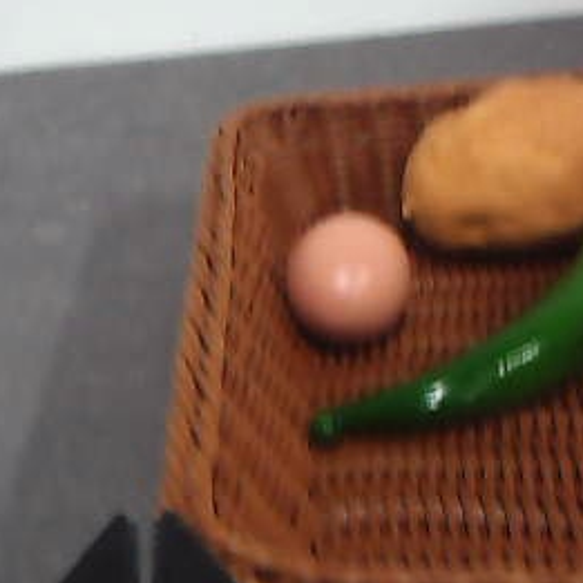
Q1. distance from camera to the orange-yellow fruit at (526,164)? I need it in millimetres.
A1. 361 millimetres.

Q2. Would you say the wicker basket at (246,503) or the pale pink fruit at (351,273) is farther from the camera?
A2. The pale pink fruit.

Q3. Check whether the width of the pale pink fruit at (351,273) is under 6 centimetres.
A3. Yes.

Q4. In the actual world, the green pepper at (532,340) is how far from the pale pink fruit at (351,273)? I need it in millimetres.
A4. 61 millimetres.

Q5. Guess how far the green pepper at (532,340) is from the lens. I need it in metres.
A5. 0.310 metres.

